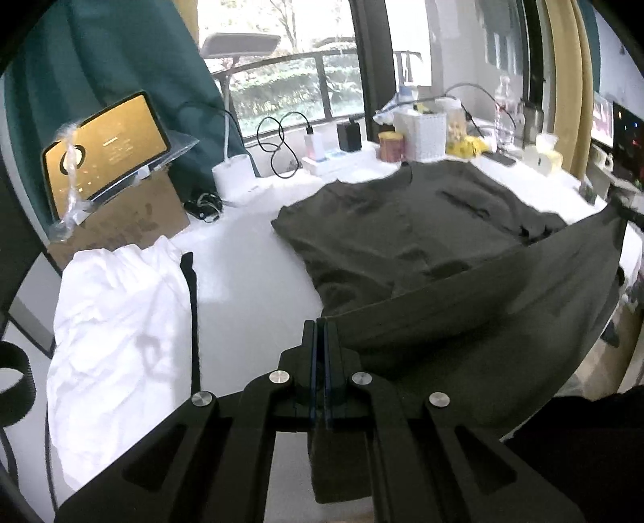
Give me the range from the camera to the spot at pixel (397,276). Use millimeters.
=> 241 millimeters
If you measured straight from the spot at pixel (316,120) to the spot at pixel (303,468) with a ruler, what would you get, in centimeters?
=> 216.8 centimeters
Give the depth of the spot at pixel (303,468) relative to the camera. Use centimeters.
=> 13.7 centimeters
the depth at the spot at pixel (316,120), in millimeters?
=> 1811 millimeters
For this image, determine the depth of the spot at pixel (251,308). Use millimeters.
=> 253 millimeters
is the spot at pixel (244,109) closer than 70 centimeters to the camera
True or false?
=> false
